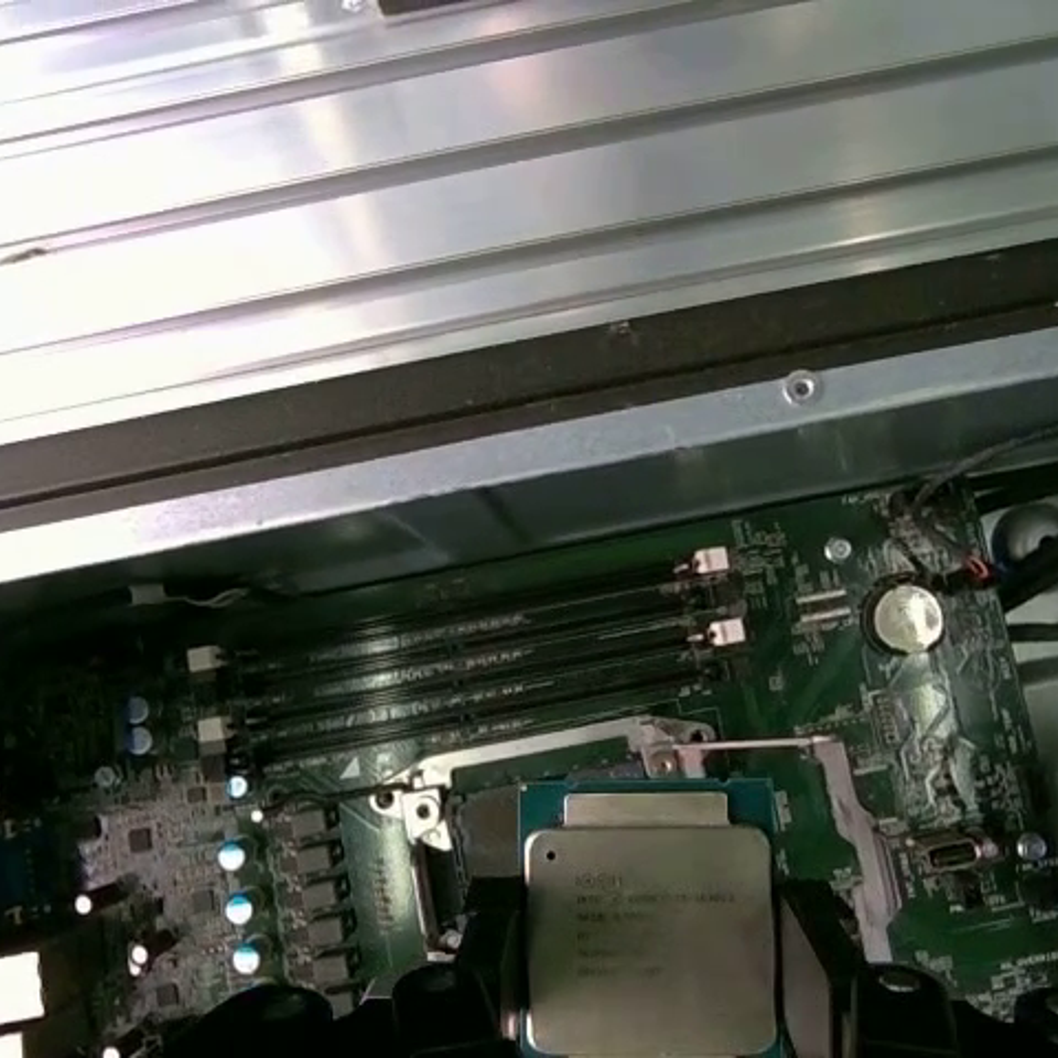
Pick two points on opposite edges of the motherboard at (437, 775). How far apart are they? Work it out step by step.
Physical size ≈ 29.6 cm
Edge pixels: (2, 795), (1032, 748)
Apparent size = √((1032 − 2)² + (795 − 748)²) = 1031 px
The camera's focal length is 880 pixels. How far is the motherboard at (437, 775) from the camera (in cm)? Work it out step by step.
Distance from the camera = focal length × physical size ÷ apparent size = 880 × 29.6 ÷ 1031 = 25.3 cm
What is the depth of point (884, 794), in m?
0.25
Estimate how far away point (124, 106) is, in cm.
31.1
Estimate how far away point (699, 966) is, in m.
0.15
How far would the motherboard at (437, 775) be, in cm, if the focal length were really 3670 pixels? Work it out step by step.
Distance from the camera = focal length × physical size ÷ apparent size = 3670 × 29.6 ÷ 1031 = 105.4 cm
